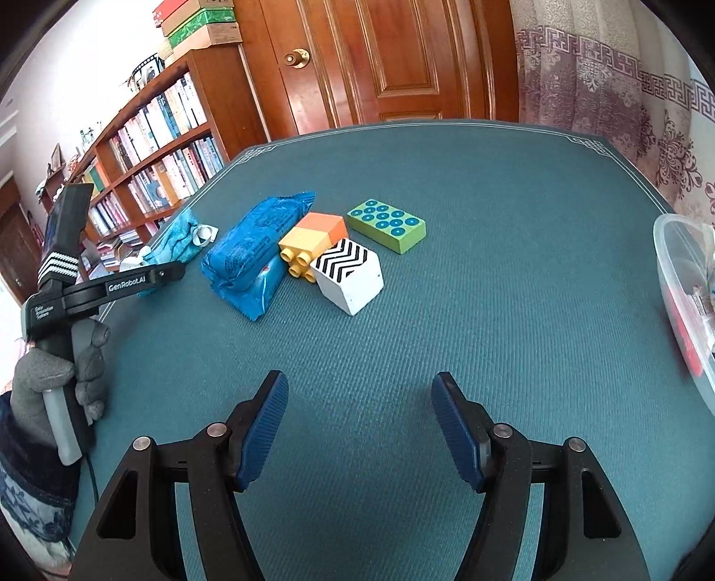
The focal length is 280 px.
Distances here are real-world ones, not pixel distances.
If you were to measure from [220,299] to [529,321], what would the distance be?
0.225 meters

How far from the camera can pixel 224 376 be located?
6.21 inches

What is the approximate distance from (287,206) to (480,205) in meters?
0.163

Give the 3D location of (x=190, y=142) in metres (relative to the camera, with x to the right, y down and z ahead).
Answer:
(-0.603, -0.574, 0.726)

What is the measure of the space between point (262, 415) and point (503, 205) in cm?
24.1

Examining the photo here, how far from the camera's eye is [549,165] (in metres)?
0.247

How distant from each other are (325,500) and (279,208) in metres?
0.191

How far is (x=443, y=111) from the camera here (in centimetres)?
65.6

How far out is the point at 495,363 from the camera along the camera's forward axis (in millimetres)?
129

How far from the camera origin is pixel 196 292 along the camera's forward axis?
0.726 ft

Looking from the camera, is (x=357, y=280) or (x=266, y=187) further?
(x=266, y=187)

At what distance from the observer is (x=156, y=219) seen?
1039 mm

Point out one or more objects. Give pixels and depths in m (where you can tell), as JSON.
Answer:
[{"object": "clear plastic bowl", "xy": [675, 273]}, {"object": "blue wipes packet", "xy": [255, 248], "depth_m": 0.164}, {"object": "pouch", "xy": [179, 237], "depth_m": 0.233}, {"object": "green dotted block", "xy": [387, 224], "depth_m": 0.196}, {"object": "orange-yellow brick", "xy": [313, 239], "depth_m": 0.176}, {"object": "zigzag block", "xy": [351, 275], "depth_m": 0.150}]

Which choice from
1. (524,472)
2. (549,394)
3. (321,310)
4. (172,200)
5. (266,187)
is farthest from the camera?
(172,200)

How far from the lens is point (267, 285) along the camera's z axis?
7.19 inches

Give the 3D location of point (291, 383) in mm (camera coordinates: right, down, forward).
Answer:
(-38, 46, 147)

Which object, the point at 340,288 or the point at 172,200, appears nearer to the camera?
the point at 340,288

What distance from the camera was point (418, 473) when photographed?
0.104 meters
